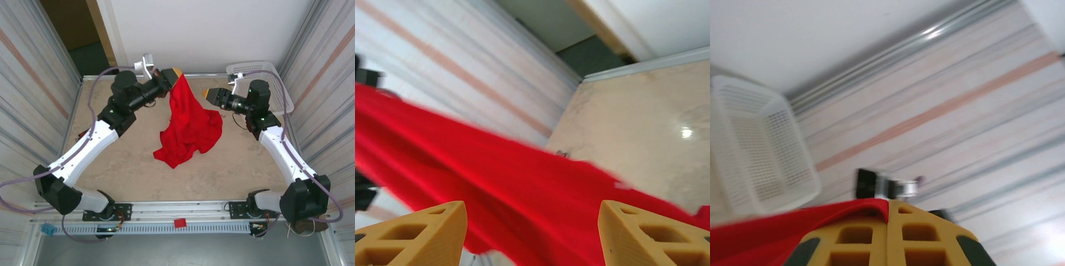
1. Camera distance of the striped wall at 960,110? Measure in cm. Answer in JSON.
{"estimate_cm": 69.6}
2. depth from camera for the surface at 1011,203
Measure in cm. Answer in JSON.
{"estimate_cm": 62.8}
3. Tell me how far it is between the striped wall at 960,110 and the surface at 1030,54. Measure in cm. Answer in JSON.
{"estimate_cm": 26.9}
4. From this vantage point, how far off is the surface at 845,158? Measure in cm. Answer in JSON.
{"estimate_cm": 75.8}
